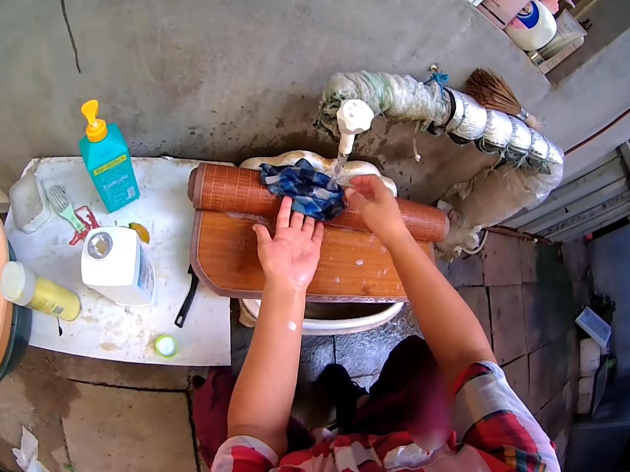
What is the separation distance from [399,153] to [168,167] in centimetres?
55.2

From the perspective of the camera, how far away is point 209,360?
0.452 metres

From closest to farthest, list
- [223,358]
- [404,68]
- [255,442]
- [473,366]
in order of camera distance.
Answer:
1. [255,442]
2. [473,366]
3. [404,68]
4. [223,358]

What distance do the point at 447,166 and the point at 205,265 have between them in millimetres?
661

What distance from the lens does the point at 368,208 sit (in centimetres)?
42.6

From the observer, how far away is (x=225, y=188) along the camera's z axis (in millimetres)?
470

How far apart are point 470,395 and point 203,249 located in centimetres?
47.6

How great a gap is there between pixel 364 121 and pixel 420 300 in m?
0.256

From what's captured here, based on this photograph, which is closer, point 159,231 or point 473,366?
point 473,366

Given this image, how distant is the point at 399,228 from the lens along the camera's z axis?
40.7cm

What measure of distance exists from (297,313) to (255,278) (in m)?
0.142

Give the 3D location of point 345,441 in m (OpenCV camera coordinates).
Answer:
(0.044, 0.266, 0.290)

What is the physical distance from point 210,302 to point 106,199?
0.290 metres

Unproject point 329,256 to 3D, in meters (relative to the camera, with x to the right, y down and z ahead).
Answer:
(0.030, 0.042, 0.582)

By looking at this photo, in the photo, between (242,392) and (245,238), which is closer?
(242,392)

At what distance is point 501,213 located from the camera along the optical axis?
2.306 feet

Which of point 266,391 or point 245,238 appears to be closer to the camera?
point 266,391

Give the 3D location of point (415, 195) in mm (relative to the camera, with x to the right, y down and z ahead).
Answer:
(323, -133, 860)

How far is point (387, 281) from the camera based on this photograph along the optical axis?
2.013ft

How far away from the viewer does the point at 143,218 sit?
50.5 cm

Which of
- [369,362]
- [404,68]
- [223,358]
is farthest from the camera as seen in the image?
[369,362]

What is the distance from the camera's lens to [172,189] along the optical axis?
551 mm

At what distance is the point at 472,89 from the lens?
1.321 feet
